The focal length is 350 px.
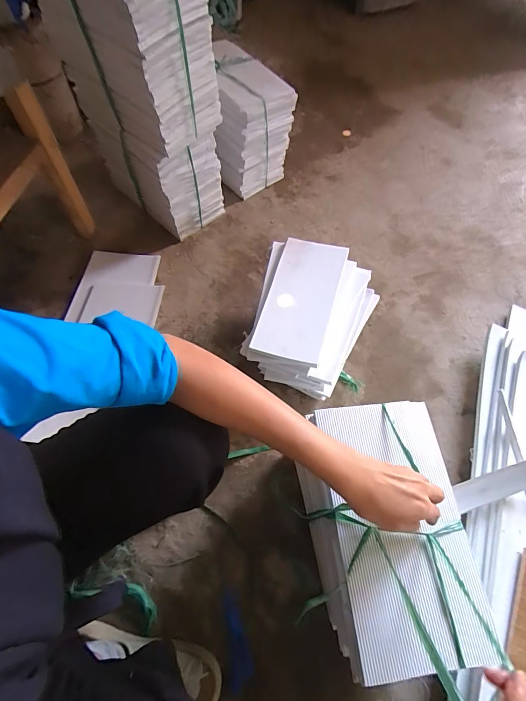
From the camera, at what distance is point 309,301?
0.67m

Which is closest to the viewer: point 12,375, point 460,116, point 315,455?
point 12,375

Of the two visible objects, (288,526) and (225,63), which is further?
(225,63)

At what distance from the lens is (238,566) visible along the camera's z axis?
578 mm

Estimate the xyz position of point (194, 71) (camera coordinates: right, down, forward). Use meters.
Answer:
(-0.123, -0.497, 0.657)

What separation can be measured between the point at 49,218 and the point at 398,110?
45.24 inches

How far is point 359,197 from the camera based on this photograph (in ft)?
3.35

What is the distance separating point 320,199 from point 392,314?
16.35 inches

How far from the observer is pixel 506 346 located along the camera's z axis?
0.73 metres

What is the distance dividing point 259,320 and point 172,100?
42.0 cm

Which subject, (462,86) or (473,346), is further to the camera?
(462,86)

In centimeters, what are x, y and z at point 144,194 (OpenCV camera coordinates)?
(-28.8, -37.4, 87.2)

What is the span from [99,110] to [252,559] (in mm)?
935

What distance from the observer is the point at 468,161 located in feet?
3.64

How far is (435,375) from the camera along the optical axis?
753 millimetres

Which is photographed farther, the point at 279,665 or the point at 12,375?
the point at 279,665

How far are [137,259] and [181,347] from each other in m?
0.63

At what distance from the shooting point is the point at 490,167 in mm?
1104

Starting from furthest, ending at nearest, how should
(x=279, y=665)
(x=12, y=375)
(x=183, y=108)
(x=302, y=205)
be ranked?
(x=302, y=205), (x=183, y=108), (x=279, y=665), (x=12, y=375)

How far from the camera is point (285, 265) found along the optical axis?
28.19 inches

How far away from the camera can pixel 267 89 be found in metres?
0.84

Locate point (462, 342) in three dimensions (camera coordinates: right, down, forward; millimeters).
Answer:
(450, -15, 794)

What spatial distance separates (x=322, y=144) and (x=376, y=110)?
0.26 metres
